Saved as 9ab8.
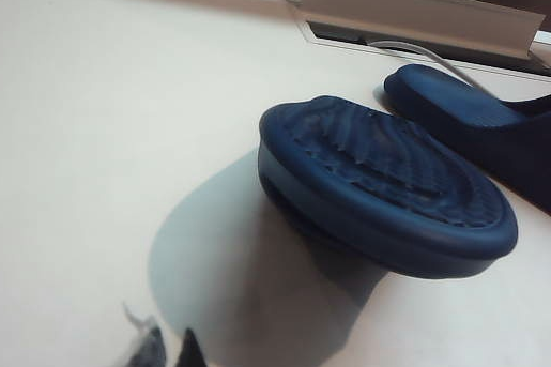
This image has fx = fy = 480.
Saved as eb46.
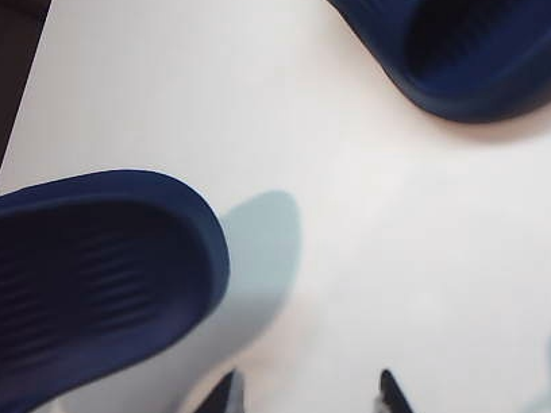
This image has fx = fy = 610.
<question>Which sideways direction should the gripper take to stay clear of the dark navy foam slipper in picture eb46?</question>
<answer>right</answer>
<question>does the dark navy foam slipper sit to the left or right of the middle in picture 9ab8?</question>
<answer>right</answer>
